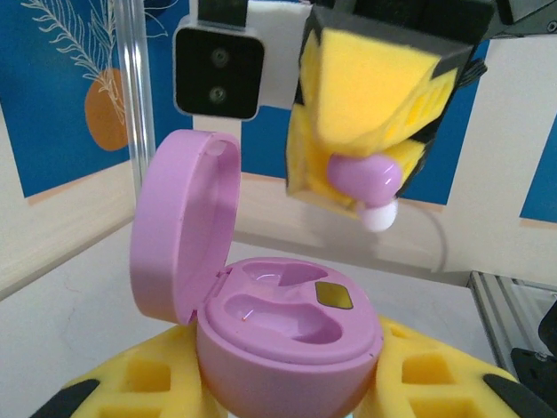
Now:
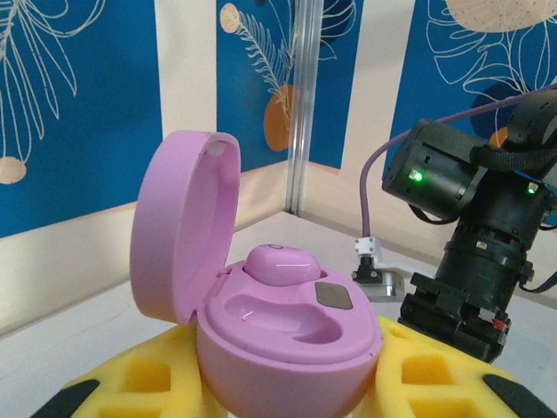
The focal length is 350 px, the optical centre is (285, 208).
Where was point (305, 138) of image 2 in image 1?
[146, 130]
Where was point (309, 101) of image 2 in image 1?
[144, 87]
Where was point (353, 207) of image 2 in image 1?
hidden
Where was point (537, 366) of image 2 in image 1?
hidden
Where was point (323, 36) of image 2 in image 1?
[147, 7]
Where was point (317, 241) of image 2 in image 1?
hidden
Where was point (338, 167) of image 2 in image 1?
hidden
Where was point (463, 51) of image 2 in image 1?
hidden
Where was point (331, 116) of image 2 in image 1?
[174, 104]
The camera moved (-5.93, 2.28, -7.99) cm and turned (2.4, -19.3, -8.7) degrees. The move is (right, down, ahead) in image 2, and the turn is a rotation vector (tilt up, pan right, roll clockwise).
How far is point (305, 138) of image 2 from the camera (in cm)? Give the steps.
Match in image 1: (146, 130)
Lens distortion: small
With the camera's turn undone = (146, 130) rotated by (-2.4, 19.3, 8.7) degrees = (282, 140)
Shift in x = 282 - 305 = -23 px
Pixels from centre = 282 - 285 = -3 px
Depth = (focal length · move right - pixels from centre · move ahead) / shift = (350 · (-5.93) - (-3) · (-7.99)) / (-23) = (-2075.5 - 23.97) / (-23) = -2099.47 / (-23) = 91.3 cm
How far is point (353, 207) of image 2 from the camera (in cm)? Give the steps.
Match in image 1: hidden, so can't triangulate
Estimated depth ≈ 89.4 cm
